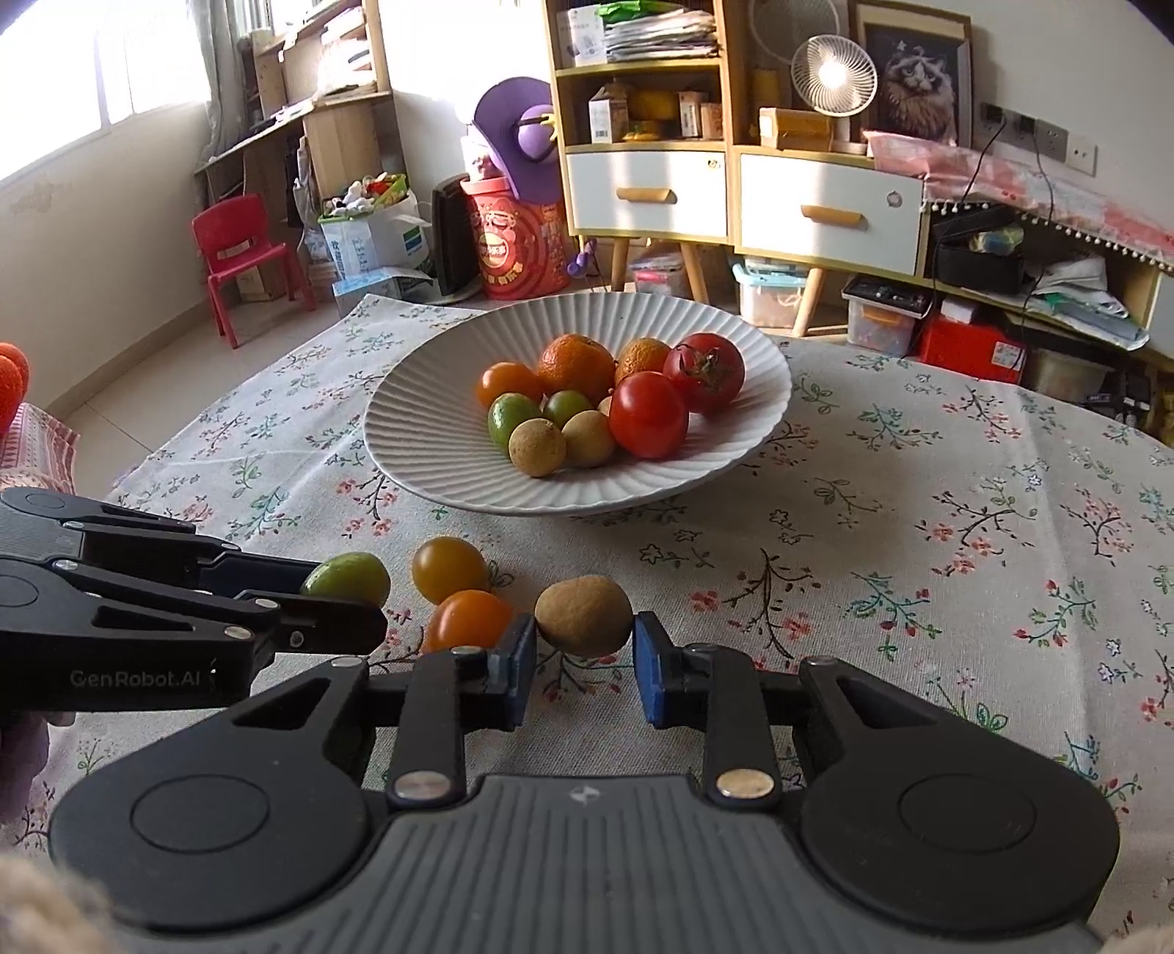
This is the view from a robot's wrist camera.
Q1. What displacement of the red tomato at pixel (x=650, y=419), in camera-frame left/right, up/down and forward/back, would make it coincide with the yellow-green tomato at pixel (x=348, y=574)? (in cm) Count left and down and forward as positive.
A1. [+10.6, +5.8, -5.0]

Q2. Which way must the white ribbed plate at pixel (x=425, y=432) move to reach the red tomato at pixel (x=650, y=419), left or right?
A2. right

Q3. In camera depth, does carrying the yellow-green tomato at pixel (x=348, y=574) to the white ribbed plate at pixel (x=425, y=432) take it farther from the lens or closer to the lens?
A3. farther

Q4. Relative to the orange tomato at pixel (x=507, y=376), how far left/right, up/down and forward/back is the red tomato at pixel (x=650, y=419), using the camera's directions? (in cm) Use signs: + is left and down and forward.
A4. [-6.6, +3.1, -5.3]

